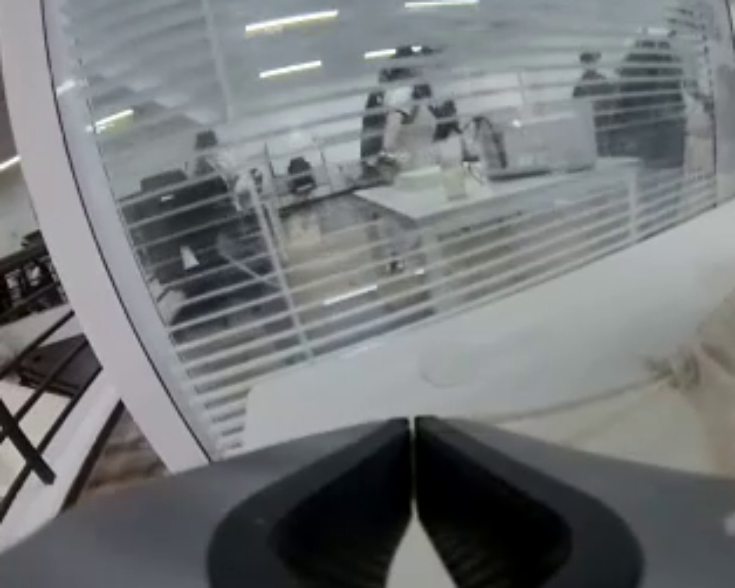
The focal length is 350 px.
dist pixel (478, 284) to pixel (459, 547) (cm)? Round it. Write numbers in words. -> thirty-five centimetres
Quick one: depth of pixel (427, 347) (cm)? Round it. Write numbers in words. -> thirty-six centimetres
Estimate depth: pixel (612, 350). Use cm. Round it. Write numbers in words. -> twenty-eight centimetres
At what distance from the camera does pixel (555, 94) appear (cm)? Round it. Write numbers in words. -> thirty-six centimetres
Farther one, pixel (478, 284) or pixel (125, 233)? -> pixel (478, 284)
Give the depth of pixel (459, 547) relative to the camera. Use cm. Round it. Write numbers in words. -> nine centimetres
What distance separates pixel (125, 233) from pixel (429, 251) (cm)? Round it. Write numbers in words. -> thirty-two centimetres
